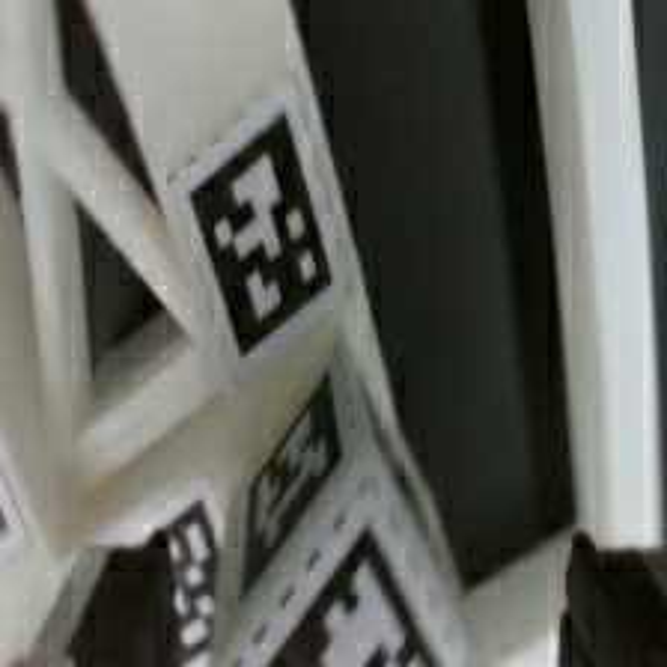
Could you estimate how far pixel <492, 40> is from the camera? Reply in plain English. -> The photo places pixel <492, 40> at a depth of 7.2 in.
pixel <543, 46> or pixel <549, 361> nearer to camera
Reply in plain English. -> Of pixel <543, 46> and pixel <549, 361>, the one in front from the camera's view is pixel <543, 46>.
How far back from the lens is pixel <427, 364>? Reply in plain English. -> The distance between the lens and pixel <427, 364> is 8.1 in.
